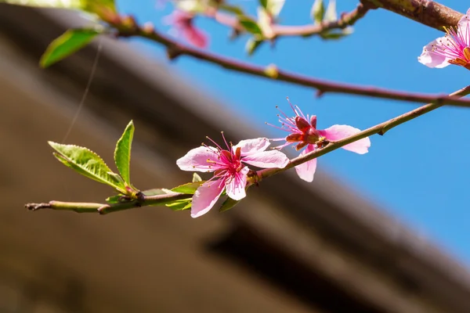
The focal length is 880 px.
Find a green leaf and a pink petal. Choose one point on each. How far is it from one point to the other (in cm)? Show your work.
Green leaf: pixel (87, 164), depth ≈ 35.7 cm
Pink petal: pixel (344, 134), depth ≈ 33.9 cm
Difference in the image plane ≈ 10.3 cm
Depth difference = 35.7 - 33.9 = 1.8 cm
Total distance = sqrt(difference in the image plane^2 + depth difference^2) = sqrt(10.3^2 + 1.8^2) = 10.5 cm
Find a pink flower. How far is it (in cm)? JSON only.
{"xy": [227, 169], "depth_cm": 36.8}
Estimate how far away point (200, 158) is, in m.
0.365
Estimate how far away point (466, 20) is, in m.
0.322
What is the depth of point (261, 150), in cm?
34.2
